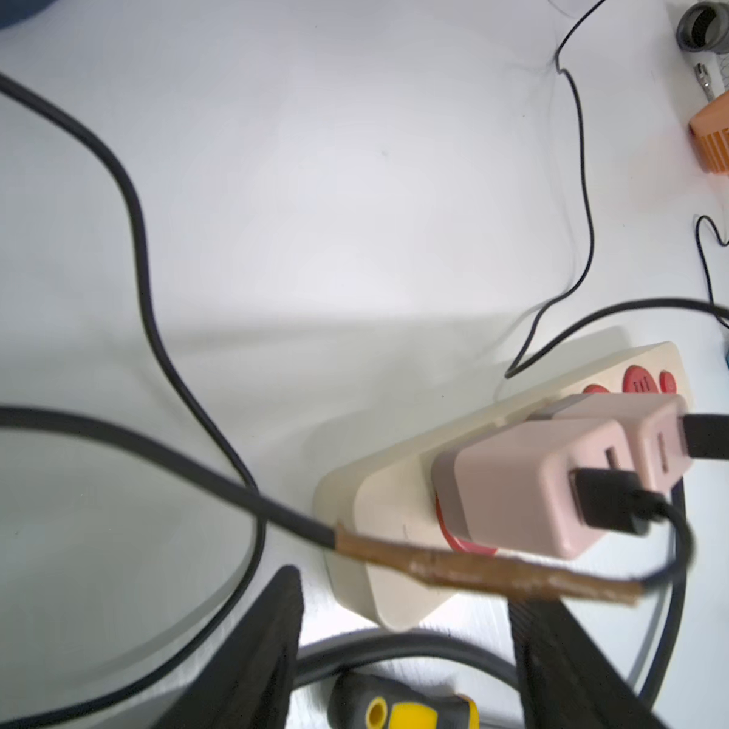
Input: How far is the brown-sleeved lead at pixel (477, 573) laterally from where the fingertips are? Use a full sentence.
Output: Lining my fingers up with the brown-sleeved lead at pixel (477, 573) takes a sideways move of 0.4 in right.
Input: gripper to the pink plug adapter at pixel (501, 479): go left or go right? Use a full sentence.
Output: In this image, the pink plug adapter at pixel (501, 479) sits on the gripper's right.
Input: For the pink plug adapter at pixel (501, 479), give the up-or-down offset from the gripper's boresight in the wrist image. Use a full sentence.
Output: Relative to where the jaws point in the wrist view, the pink plug adapter at pixel (501, 479) is 0.5 in up.
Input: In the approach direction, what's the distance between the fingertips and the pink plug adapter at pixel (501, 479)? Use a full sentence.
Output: The pink plug adapter at pixel (501, 479) lies ahead of the gripper tips, along the gripper axis, by 0.8 in.
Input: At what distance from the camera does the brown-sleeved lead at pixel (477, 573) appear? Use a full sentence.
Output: The estimated depth of the brown-sleeved lead at pixel (477, 573) from the camera is 2.5 in.
